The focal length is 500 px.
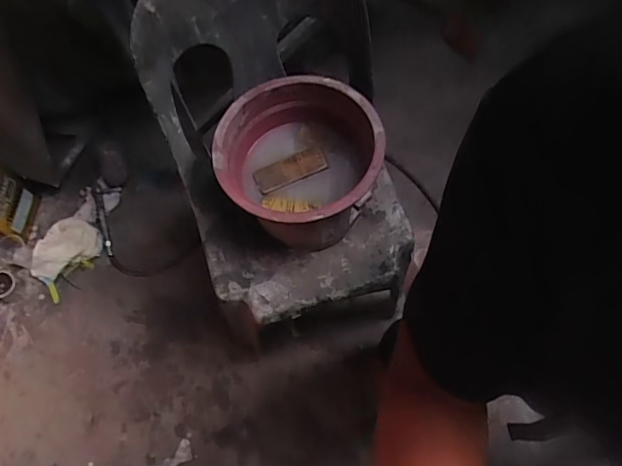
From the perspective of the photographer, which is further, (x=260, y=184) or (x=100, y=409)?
(x=100, y=409)

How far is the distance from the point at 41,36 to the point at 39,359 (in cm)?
86.9

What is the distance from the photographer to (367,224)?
1011mm

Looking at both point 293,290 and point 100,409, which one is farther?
point 100,409

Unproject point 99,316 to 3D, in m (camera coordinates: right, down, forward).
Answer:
(-0.606, 0.240, 1.425)

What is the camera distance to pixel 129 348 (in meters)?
1.38

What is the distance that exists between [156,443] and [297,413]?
36.9 centimetres

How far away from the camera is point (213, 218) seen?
38.50 inches

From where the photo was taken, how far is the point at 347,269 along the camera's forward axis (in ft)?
3.22

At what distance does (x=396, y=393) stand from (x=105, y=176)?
4.408 feet

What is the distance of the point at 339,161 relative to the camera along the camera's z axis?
0.93 m

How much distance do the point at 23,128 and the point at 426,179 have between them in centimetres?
118.2

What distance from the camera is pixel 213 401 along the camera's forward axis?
1332mm

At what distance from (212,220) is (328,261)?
241mm

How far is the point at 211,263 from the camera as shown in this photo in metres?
0.98

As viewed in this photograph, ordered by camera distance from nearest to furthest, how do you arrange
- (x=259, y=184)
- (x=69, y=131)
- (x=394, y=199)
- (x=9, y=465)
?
(x=259, y=184) < (x=394, y=199) < (x=9, y=465) < (x=69, y=131)

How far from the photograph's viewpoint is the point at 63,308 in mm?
1424

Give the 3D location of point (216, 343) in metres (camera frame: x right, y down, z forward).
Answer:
(-0.253, 0.298, 1.340)

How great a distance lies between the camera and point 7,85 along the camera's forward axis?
109.8 cm

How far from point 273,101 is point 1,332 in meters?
1.05

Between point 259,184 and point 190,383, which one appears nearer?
point 259,184

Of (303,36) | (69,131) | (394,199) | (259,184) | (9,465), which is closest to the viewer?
(259,184)

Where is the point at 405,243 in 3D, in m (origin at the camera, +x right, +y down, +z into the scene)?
(0.187, 0.021, 0.999)
